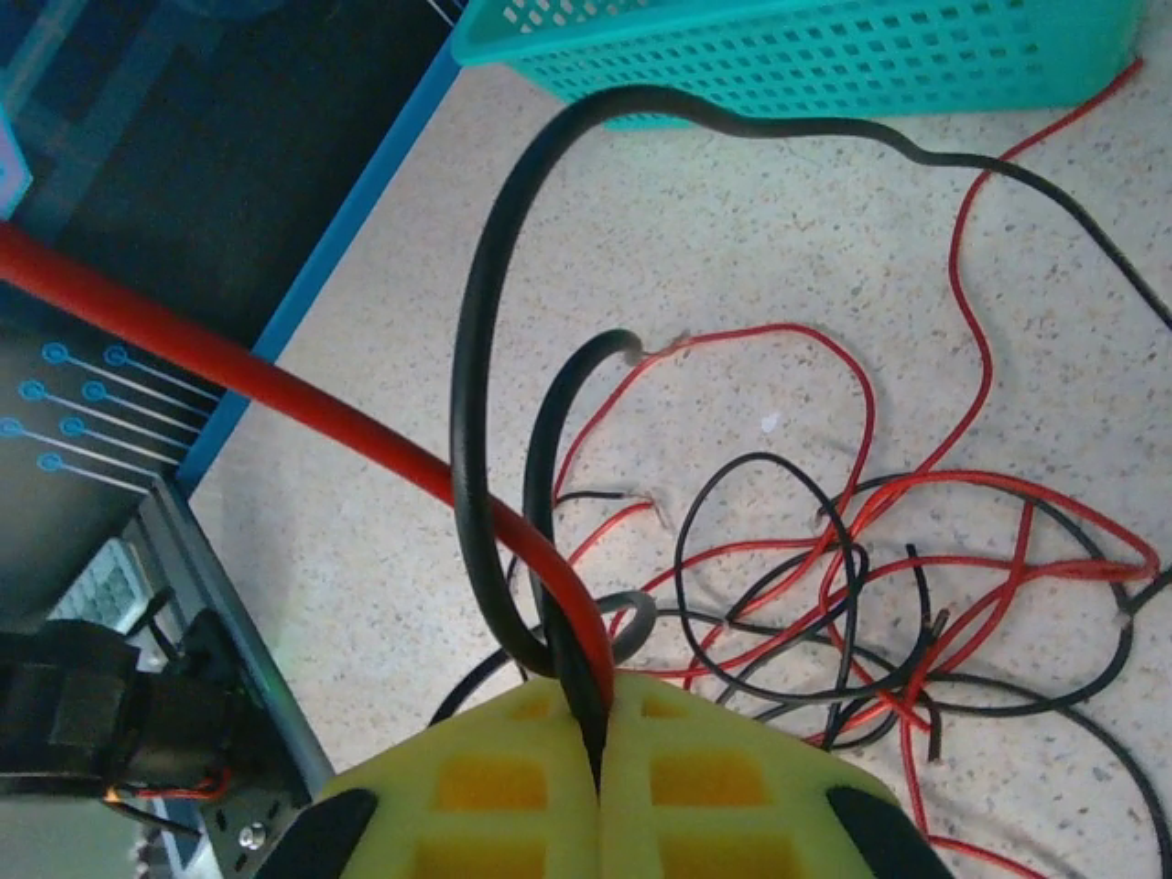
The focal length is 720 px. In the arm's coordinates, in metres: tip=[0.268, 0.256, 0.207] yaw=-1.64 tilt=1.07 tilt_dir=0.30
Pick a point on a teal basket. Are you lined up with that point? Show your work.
Teal basket: at (755, 55)
Where the gripper would land if it went straight down: (925, 781)
Offset right in the image ≈ 0.007 m (measured in the arm's xy plane; from this camera angle, the point appears left of the landing spot)
Offset up in the image ≈ 0.290 m
Image right, in the arm's axes = (cos(yaw), sin(yaw)) = (cos(-1.64), sin(-1.64)) = (-0.069, -0.998)
Image up, in the arm's axes = (-sin(yaw), cos(yaw)) = (0.998, -0.069)
Move = offset right × image right + offset up × image up = 0.007 × (-0.069, -0.998) + 0.290 × (0.998, -0.069) = (0.289, -0.027) m
Target = tip + move = (0.268, 0.256) + (0.289, -0.027) = (0.557, 0.229) m
Length of the move = √(0.289² + (-0.027)²) = 0.290 m
Lined up (within 0.02 m)? 0.290 ≥ 0.02, so no
